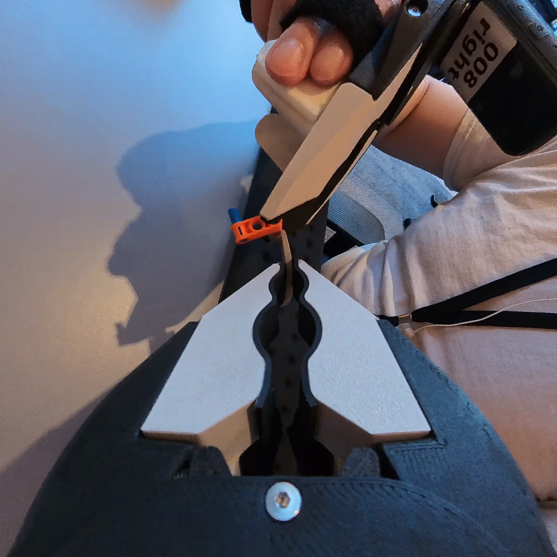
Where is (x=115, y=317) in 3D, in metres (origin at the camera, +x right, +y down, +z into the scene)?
(-0.114, 0.028, 0.217)

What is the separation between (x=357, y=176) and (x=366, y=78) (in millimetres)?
1912

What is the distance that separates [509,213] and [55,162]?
0.404 meters

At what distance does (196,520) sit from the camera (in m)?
0.047

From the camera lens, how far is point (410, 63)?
136 millimetres

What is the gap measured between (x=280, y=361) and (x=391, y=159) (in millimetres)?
2386

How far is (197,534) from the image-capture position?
4.5 cm

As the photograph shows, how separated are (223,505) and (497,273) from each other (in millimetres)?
329

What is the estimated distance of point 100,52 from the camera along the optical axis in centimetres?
27.3

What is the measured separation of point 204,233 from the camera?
0.281m

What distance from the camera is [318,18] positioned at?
13.2 cm

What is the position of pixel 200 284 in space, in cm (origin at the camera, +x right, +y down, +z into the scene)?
(-6.6, 0.6, 26.3)

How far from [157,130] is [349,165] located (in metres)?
0.196

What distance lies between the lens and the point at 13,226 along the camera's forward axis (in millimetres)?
199

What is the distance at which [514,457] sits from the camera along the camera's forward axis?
0.770ft

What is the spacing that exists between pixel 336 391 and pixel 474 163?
16.35 inches

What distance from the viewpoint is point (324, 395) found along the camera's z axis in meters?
0.071

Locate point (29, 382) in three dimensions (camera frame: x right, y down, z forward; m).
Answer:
(-0.144, 0.061, 0.180)
